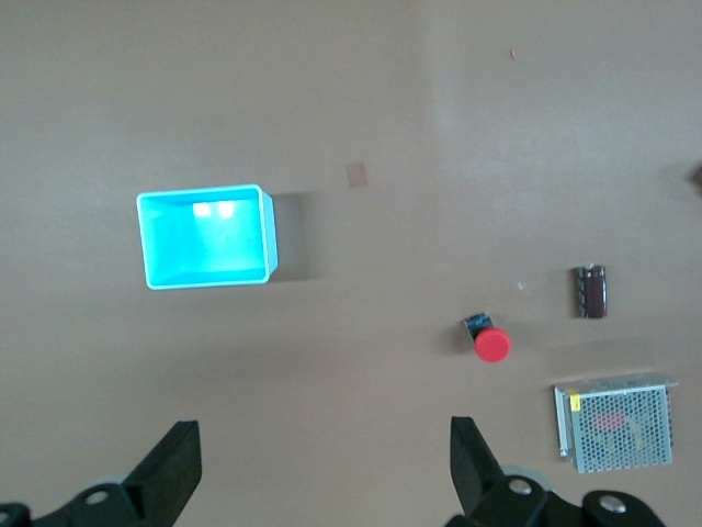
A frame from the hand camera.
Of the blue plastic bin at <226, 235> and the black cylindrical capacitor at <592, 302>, the blue plastic bin is taller.
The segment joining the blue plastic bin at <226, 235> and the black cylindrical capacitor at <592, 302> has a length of 45.6 cm.
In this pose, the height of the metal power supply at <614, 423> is 3.8 cm.
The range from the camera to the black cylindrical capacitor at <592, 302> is 49.9 cm.
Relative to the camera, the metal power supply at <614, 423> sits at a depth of 50.3 cm.
